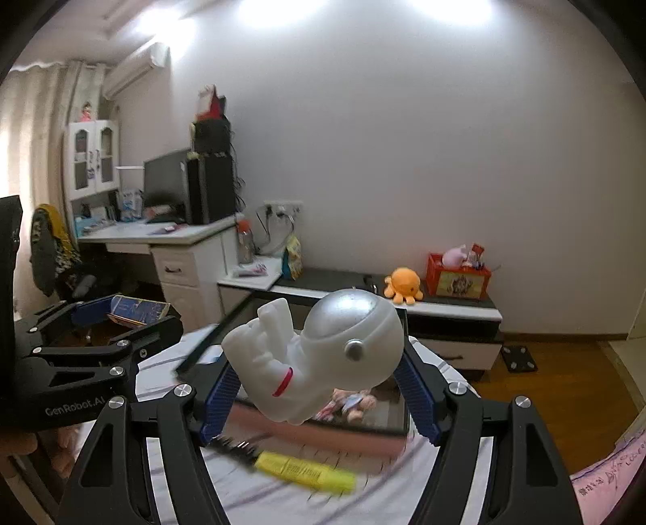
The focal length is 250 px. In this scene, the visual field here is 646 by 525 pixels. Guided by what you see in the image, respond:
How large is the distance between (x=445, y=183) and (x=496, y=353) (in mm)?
924

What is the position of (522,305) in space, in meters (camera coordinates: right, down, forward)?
(1.365, 0.190, 1.237)

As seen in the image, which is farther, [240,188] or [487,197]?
[240,188]

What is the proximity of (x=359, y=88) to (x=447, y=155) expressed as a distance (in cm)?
58.5

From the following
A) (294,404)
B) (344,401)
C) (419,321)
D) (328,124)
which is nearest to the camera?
(294,404)

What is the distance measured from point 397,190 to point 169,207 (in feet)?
4.943

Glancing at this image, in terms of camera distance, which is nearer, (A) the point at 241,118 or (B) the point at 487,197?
(B) the point at 487,197

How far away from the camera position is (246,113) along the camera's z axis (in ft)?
3.997

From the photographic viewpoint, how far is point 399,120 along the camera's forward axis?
1.062 metres

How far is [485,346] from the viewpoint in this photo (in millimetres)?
993

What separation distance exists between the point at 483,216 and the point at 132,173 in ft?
8.668

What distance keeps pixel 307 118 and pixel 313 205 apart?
507mm

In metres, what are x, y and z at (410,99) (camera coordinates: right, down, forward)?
(0.483, -0.925, 0.998)

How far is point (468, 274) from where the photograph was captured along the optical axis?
107.5 cm

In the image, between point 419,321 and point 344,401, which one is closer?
point 344,401

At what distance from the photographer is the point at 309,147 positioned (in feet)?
4.036

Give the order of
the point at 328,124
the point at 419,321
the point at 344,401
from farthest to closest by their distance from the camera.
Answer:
1. the point at 328,124
2. the point at 419,321
3. the point at 344,401

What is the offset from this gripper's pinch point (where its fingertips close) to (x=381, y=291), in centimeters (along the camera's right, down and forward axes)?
(30.7, 3.7, 104.6)

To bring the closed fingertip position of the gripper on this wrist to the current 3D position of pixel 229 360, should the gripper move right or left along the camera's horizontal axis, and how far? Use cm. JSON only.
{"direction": "left", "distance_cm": 3.6}

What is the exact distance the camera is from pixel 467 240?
47.61 inches

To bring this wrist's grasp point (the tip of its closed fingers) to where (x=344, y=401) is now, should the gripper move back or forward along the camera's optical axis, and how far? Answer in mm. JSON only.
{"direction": "forward", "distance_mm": 123}

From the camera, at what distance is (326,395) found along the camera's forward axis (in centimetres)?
8.9

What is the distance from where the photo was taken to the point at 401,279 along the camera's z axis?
1103mm

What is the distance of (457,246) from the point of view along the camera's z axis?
1238mm

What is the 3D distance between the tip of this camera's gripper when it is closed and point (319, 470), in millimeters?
167

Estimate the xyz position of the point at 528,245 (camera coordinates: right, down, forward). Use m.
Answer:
(1.277, -0.187, 1.102)

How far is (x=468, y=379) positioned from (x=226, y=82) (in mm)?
2287
